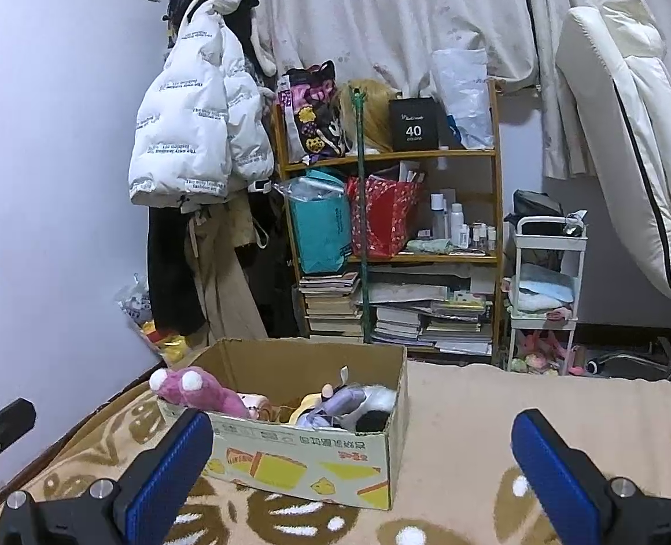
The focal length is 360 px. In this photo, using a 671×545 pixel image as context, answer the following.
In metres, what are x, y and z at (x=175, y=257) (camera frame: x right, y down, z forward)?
(-0.538, -0.060, 1.118)

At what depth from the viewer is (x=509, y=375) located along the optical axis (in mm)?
480

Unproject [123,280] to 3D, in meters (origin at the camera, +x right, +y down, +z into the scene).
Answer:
(-0.821, 0.011, 1.210)

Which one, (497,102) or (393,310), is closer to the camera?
(497,102)

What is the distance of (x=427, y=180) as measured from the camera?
1173 millimetres

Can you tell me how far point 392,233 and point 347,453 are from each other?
35.15 inches

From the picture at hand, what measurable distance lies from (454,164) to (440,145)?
0.211 meters

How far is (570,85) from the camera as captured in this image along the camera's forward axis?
0.853 m

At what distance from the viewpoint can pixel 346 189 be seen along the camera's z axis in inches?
43.71

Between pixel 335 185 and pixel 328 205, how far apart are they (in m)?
0.073

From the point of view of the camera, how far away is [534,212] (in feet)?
2.648

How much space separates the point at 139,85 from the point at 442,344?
5.193ft

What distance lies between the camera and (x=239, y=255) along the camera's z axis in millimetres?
1267

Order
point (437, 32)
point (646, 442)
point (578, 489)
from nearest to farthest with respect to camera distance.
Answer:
point (578, 489) → point (646, 442) → point (437, 32)

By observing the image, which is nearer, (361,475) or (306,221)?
(361,475)

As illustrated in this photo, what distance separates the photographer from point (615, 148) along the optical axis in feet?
2.004

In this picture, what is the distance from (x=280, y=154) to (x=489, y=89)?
2.258ft

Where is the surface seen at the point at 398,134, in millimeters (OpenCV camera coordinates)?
(184, -425, 1028)

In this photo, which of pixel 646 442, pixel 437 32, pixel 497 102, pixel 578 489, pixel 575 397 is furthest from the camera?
pixel 437 32

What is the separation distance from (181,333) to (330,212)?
0.672 metres

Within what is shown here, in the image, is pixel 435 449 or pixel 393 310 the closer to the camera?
pixel 435 449

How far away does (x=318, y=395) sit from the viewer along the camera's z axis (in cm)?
40.6

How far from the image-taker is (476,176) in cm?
120.0
